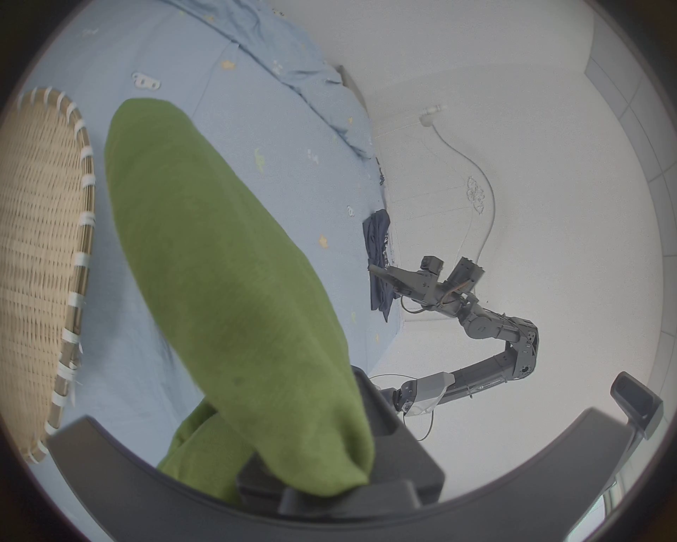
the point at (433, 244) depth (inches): 38
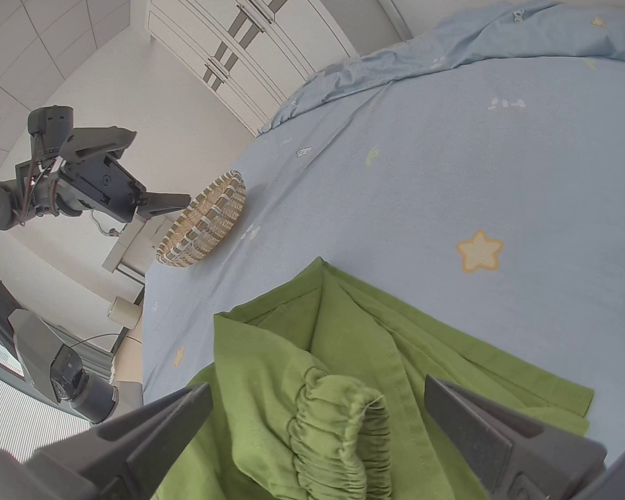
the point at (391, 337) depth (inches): 5
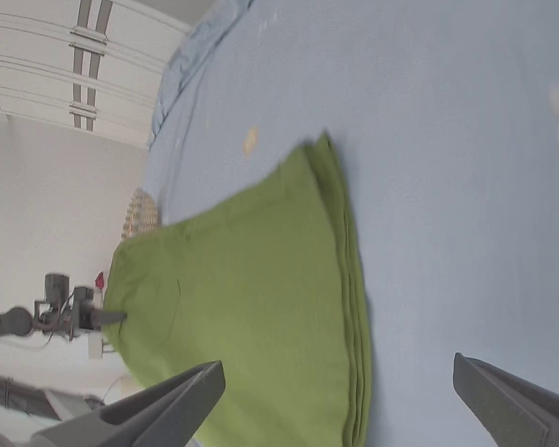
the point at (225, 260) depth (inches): 10
